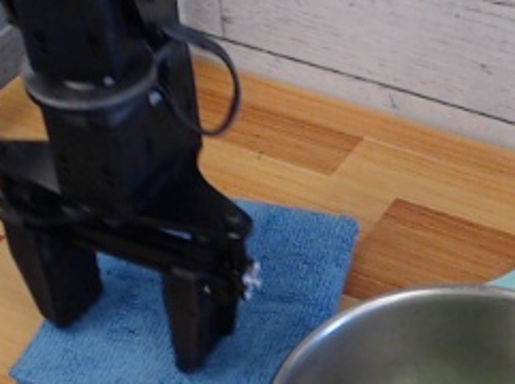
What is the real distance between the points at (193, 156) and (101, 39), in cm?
6.9
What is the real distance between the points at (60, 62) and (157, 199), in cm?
5.7
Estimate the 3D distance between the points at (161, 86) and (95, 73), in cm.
2.9
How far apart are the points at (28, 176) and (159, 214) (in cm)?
5.1
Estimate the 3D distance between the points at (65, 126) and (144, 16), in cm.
4.8
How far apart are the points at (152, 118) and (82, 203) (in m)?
0.037
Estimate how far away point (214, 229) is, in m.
0.410
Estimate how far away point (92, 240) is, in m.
0.443
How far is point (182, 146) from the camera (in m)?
0.433
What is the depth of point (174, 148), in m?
0.428
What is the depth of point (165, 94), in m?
0.414
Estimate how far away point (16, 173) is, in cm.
43.3
